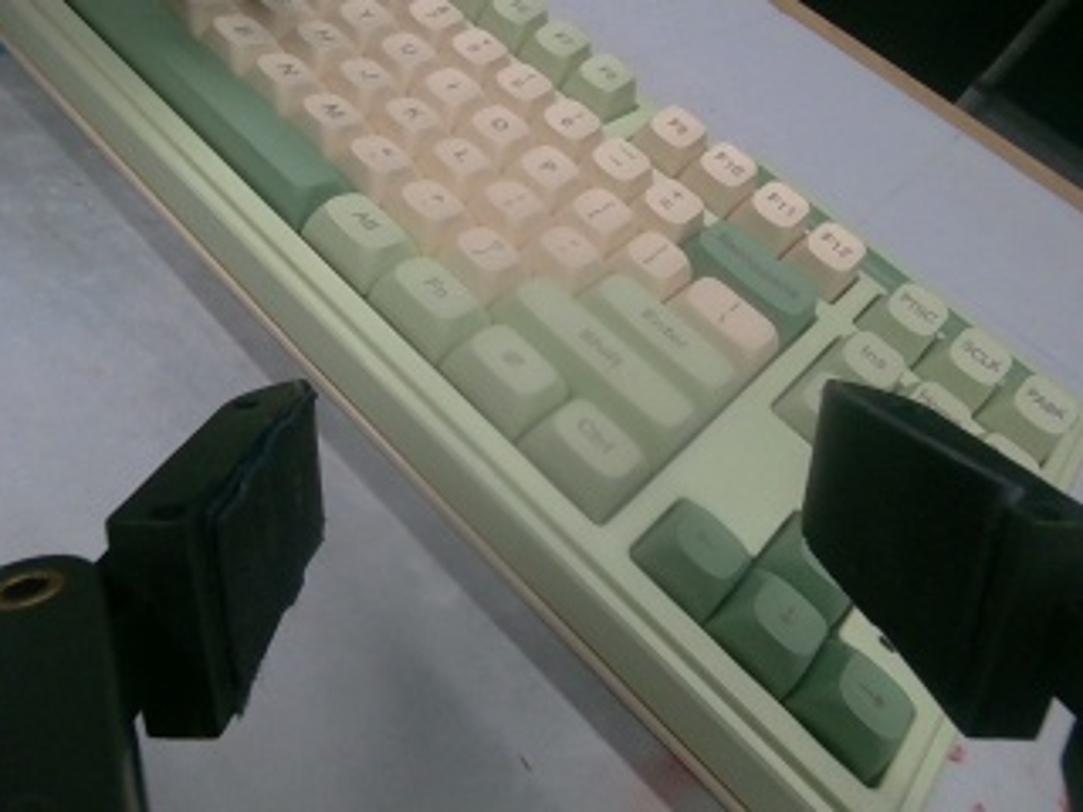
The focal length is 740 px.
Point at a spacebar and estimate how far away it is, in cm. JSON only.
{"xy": [214, 103], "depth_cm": 17.5}
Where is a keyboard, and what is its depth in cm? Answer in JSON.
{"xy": [573, 299], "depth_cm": 17.5}
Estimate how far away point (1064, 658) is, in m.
0.068
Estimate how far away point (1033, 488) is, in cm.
7.1
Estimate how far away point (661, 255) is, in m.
0.185
